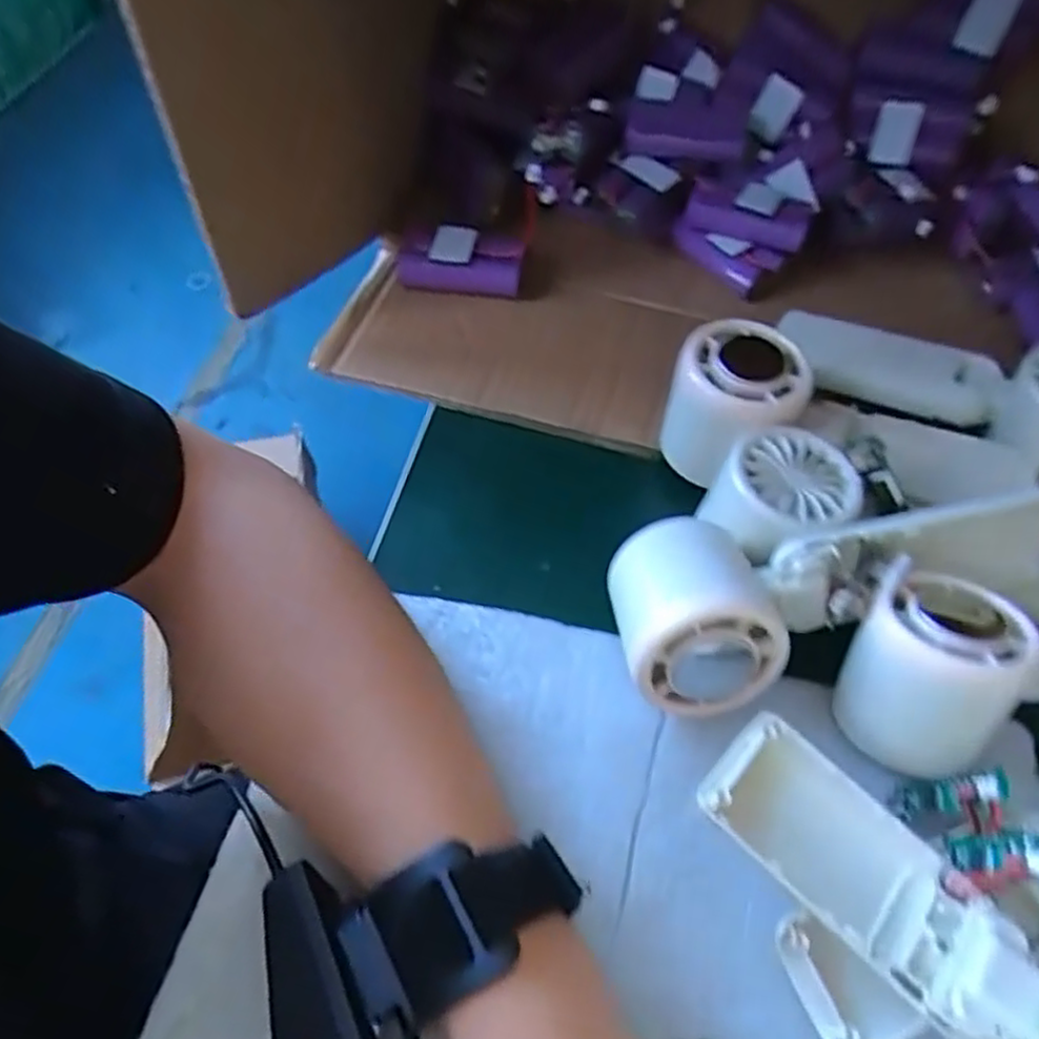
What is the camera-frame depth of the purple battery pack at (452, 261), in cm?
39.5
